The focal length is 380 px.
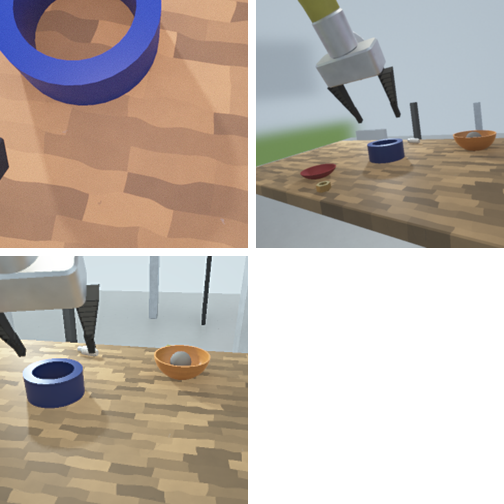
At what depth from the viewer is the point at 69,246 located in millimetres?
251

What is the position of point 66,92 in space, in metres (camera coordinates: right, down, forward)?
(-0.036, -0.020, 0.240)

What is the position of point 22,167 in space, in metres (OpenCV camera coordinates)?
(-0.068, 0.029, 0.263)

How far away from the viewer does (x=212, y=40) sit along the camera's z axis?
274 millimetres

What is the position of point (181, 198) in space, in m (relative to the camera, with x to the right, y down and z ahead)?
(0.038, 0.050, 0.253)

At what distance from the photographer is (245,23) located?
275 mm

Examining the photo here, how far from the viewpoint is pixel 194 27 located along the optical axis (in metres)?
0.28

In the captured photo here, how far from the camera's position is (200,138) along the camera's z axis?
26.0 centimetres

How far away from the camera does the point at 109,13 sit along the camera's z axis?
0.28 metres

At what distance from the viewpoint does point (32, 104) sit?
0.892ft

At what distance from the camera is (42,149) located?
265 millimetres

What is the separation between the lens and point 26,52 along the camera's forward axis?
228mm
